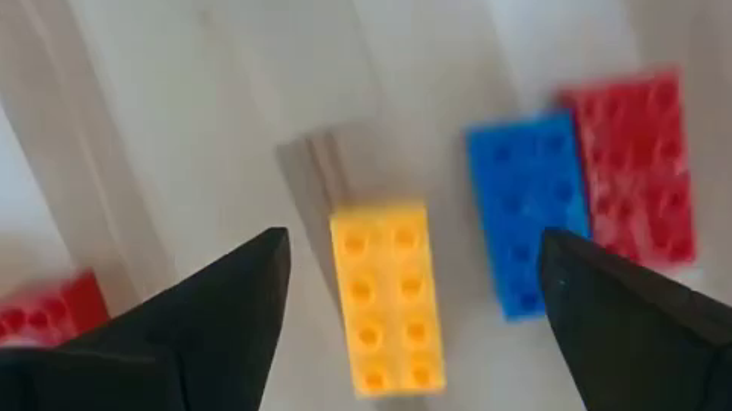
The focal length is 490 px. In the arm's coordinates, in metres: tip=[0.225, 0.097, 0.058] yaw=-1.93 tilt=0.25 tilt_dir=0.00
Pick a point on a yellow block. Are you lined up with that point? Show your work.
Yellow block: at (381, 238)
Where the gripper would land: (416, 205)
Offset right in the image ≈ -0.011 m
Offset up in the image ≈ -0.011 m
Image right, in the arm's axes = (cos(yaw), sin(yaw)) = (cos(-1.93), sin(-1.93)) = (-0.352, -0.936)
Image up, in the arm's axes = (-sin(yaw), cos(yaw)) = (0.936, -0.352)
Move = offset right × image right + offset up × image up = -0.011 × (-0.352, -0.936) + (-0.011) × (0.936, -0.352) = (-0.006, 0.014) m
Target = tip + move = (0.225, 0.097) + (-0.006, 0.014) = (0.219, 0.111) m
Length of the move = √((-0.006)² + 0.014²) = 0.015 m
Lined up (within 0.02 m)? 0.015 < 0.02, so yes
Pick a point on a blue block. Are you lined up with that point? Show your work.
Blue block: at (522, 154)
Where the gripper would land: (416, 205)
Offset right in the image ≈ 0.033 m
Offset up in the image ≈ 0.017 m
Image right, in the arm's axes = (cos(yaw), sin(yaw)) = (cos(-1.93), sin(-1.93)) = (-0.352, -0.936)
Image up, in the arm's axes = (-sin(yaw), cos(yaw)) = (0.936, -0.352)
Move = offset right × image right + offset up × image up = 0.033 × (-0.352, -0.936) + 0.017 × (0.936, -0.352) = (0.004, -0.037) m
Target = tip + move = (0.225, 0.097) + (0.004, -0.037) = (0.229, 0.060) m
Length of the move = √(0.004² + (-0.037)²) = 0.037 m
Lined up (within 0.02 m)? 0.037 ≥ 0.02, so no
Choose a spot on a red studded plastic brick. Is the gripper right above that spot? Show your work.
Red studded plastic brick: at (627, 108)
Where the gripper would land: (416, 205)
Offset right in the image ≈ 0.064 m
Offset up in the image ≈ 0.032 m
Image right, in the arm's axes = (cos(yaw), sin(yaw)) = (cos(-1.93), sin(-1.93)) = (-0.352, -0.936)
Image up, in the arm's axes = (-sin(yaw), cos(yaw)) = (0.936, -0.352)
Move = offset right × image right + offset up × image up = 0.064 × (-0.352, -0.936) + 0.032 × (0.936, -0.352) = (0.007, -0.071) m
Target = tip + move = (0.225, 0.097) + (0.007, -0.071) = (0.232, 0.026) m
Length of the move = √(0.007² + (-0.071)²) = 0.071 m
Lined up (within 0.02 m)? 0.071 ≥ 0.02, so no
